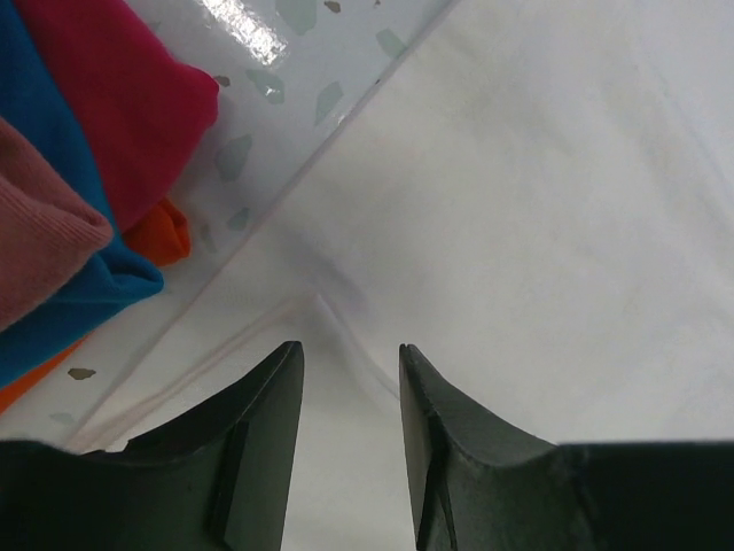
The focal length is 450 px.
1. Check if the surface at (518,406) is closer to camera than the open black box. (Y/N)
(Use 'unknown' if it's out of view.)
unknown
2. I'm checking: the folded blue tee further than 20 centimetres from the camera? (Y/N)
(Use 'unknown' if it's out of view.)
N.
